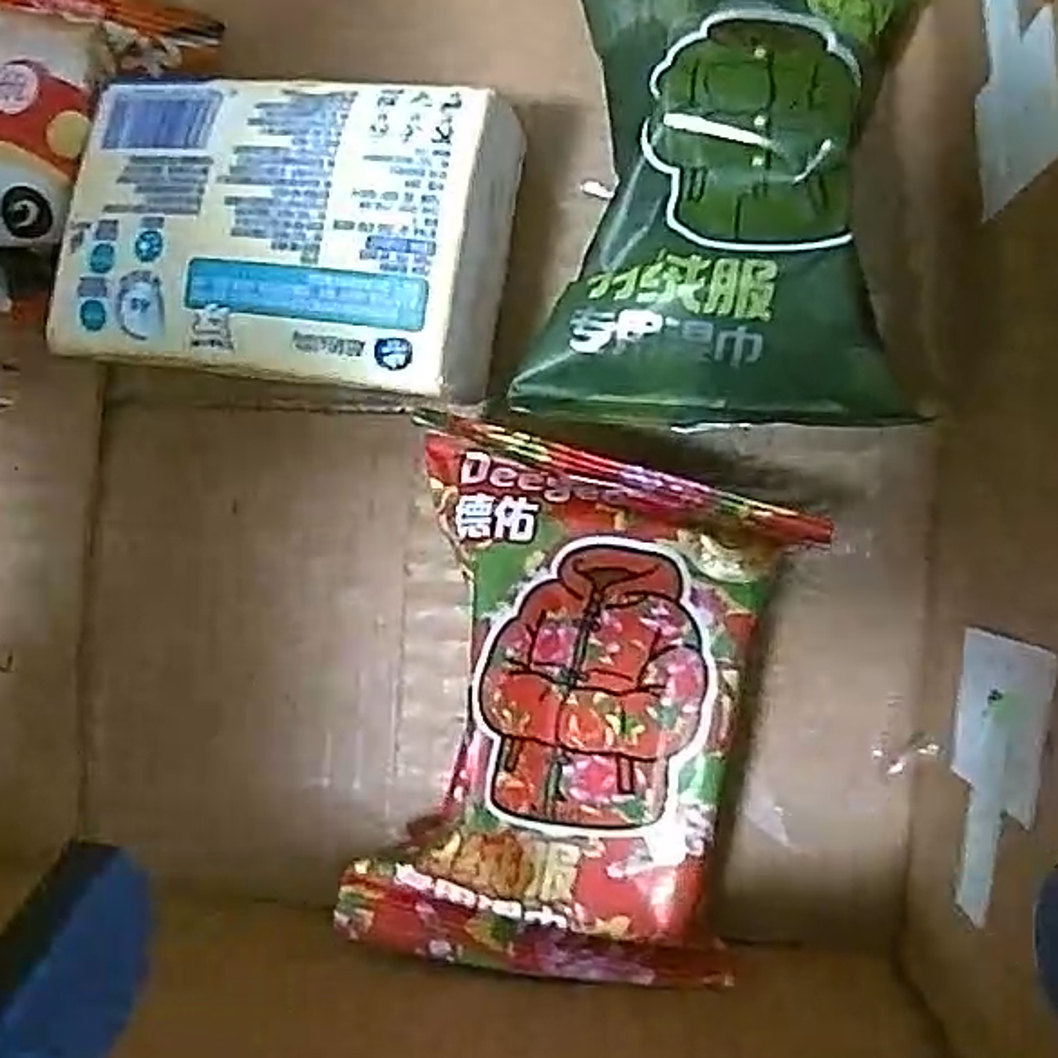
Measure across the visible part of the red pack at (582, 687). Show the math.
Real size ~ 10.6 cm
Edge pixels: (519, 971), (634, 454)
Apparent size = sqrt((634 - 519)**2 + (971 - 454)**2) = 530 px
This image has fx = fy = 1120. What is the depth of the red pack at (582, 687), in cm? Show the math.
Depth = focal length * real size / apparent size = 1120 * 10.6 / 530 = 22.4 cm
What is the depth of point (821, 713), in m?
0.237
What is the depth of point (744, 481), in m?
0.237
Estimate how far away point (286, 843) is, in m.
0.247
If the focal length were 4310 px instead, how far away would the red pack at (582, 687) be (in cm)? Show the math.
Depth = focal length * real size / apparent size = 4310 * 10.6 / 530 = 86.2 cm
